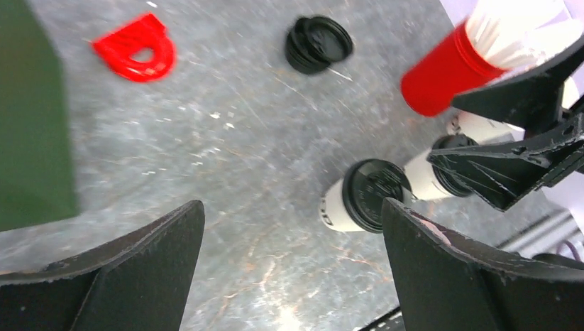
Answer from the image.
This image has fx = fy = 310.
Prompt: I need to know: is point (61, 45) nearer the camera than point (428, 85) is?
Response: Yes

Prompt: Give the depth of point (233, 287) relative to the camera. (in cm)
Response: Around 38.2 centimetres

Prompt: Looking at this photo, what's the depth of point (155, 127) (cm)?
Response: Around 41.4 centimetres

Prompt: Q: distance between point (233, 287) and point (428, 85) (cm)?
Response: Around 45.6 centimetres

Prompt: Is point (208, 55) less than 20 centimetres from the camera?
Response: No

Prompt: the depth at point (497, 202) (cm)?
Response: Around 27.1 centimetres

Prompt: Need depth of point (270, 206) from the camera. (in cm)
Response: Around 43.1 centimetres

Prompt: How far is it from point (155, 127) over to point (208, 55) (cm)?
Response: Around 14.5 centimetres

